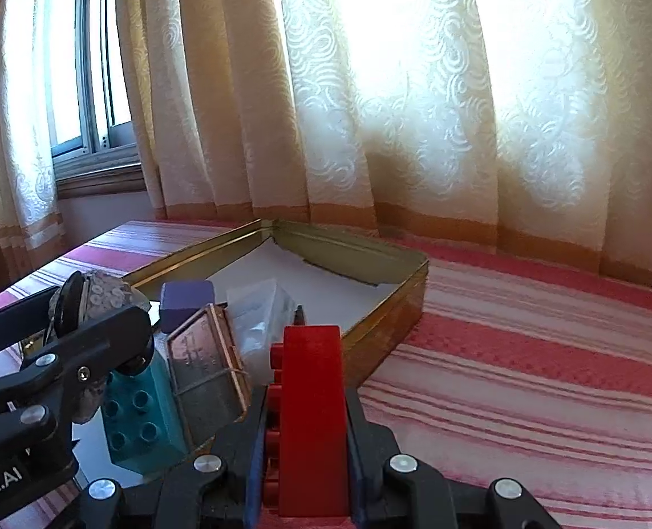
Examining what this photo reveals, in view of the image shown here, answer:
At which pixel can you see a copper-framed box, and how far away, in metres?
(205, 369), 0.166 metres

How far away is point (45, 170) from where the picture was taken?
69.5 cm

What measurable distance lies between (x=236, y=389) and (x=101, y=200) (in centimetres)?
78.2

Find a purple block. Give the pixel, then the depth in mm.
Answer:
(185, 298), 224 mm

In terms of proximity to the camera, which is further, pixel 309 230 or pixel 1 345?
pixel 309 230

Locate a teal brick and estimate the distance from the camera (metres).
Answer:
[140, 415], 0.128 metres

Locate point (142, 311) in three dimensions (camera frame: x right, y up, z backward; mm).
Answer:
(-68, -16, -117)

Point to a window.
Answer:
(90, 56)

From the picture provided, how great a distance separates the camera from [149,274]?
28.5 centimetres

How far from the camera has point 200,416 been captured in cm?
15.4

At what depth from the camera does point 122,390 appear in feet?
0.438

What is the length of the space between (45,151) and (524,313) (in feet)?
3.524

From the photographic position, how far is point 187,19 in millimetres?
391

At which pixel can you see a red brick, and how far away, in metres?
(313,415), 0.092 metres

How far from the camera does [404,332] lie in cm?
26.3

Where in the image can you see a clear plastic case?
(259, 312)

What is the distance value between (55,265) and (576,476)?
0.672 metres

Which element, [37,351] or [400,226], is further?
[400,226]

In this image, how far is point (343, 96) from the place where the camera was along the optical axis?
0.388 m

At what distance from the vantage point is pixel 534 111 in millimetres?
329

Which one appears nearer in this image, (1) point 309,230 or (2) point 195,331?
(2) point 195,331

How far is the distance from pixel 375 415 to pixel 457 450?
5.6 centimetres

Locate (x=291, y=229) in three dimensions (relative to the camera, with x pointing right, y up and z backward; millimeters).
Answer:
(-37, 38, -377)
